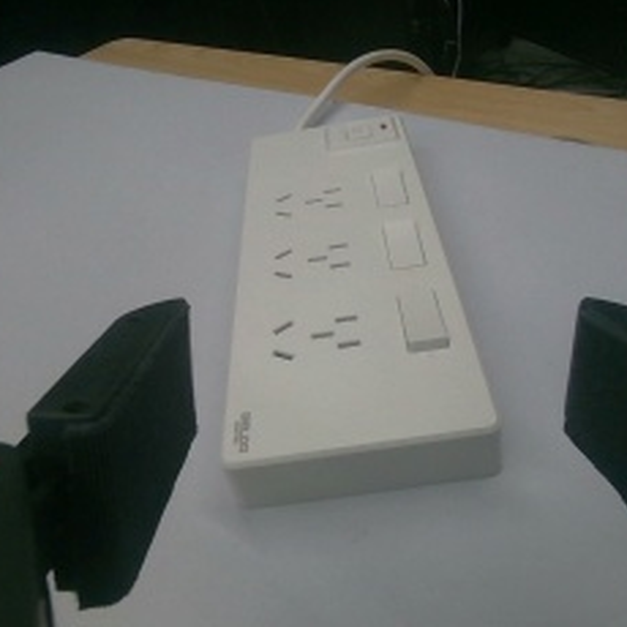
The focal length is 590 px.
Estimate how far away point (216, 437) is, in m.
0.215
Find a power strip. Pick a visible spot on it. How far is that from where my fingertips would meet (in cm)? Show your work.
Where the fingertips would meet: at (365, 334), depth ~ 11.2 cm
Power strip: at (361, 413), depth ~ 18.4 cm
Ahead = object depth - fingertip depth = 18.4 - 11.2 = 7.2 cm
Right of the fingertips ~ 0.5 cm
Down from the fingertips ~ 2.9 cm
Straight-line distance = sqrt(ahead**2 + right**2 + down**2) = sqrt(7.2**2 + 0.5**2 + 2.9**2) = 7.8 cm
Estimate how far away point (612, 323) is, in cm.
8.8
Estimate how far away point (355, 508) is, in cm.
18.6
